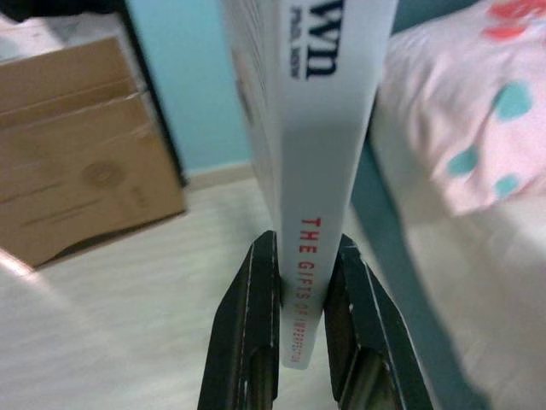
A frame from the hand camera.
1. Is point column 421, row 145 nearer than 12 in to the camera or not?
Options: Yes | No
No
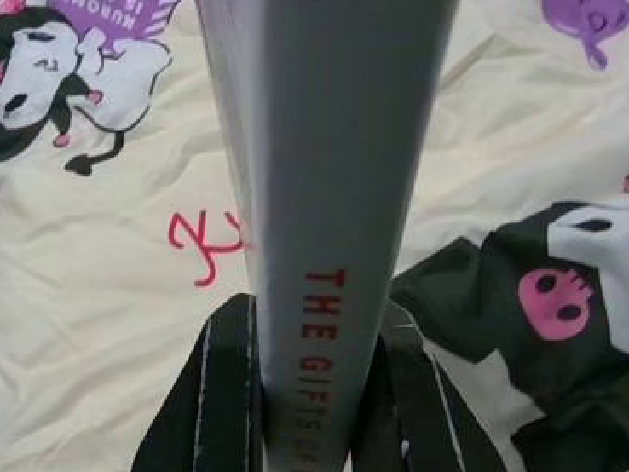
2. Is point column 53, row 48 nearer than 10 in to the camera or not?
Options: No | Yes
No
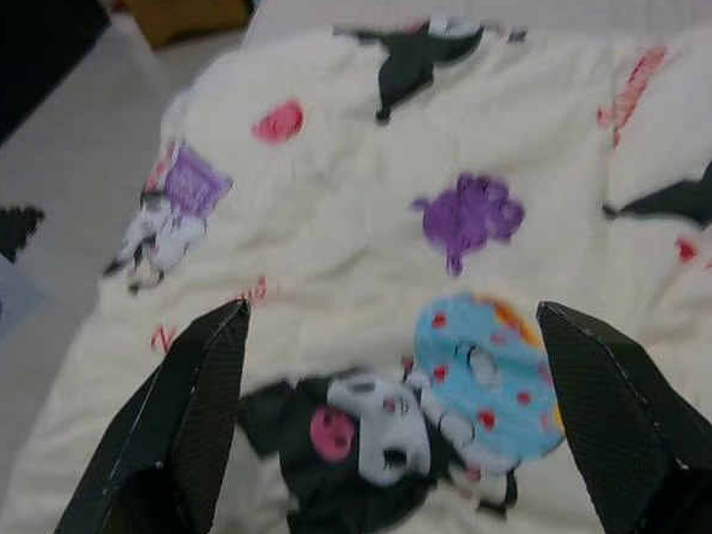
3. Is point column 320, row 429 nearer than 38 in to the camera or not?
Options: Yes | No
Yes
